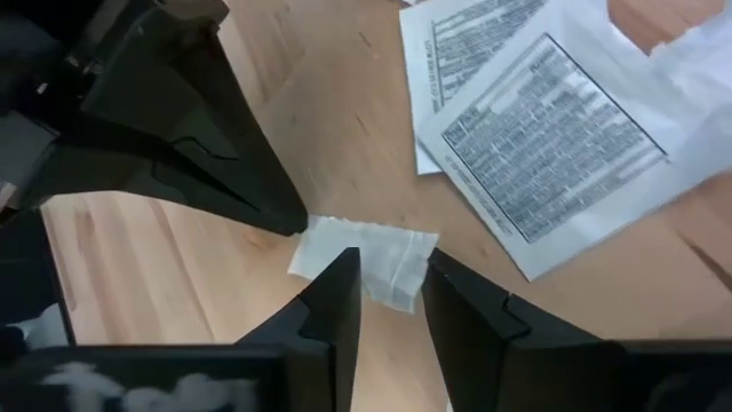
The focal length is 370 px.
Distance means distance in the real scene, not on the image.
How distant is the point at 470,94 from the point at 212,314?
0.153 meters

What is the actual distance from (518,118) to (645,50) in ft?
0.090

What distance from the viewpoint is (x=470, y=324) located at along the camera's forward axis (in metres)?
0.077

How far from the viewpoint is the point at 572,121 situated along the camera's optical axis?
0.278ft

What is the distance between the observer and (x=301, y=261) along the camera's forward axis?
0.461 ft

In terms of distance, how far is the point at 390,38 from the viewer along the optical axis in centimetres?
11.4

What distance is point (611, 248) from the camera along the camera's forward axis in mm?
82

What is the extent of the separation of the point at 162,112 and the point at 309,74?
0.055m

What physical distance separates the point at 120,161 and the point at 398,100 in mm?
81

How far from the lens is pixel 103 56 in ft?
0.280

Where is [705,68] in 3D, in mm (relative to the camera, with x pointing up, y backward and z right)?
(27, -72, 66)

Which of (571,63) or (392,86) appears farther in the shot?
(392,86)

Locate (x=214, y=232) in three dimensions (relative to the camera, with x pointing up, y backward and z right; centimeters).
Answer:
(-1.3, -17.5, -7.0)

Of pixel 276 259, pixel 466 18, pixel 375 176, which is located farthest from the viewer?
pixel 276 259

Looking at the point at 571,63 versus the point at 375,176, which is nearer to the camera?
the point at 571,63

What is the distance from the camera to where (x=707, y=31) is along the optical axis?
71 mm

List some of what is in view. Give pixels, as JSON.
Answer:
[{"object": "small packet", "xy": [365, 260]}]

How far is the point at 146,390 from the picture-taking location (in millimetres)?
36
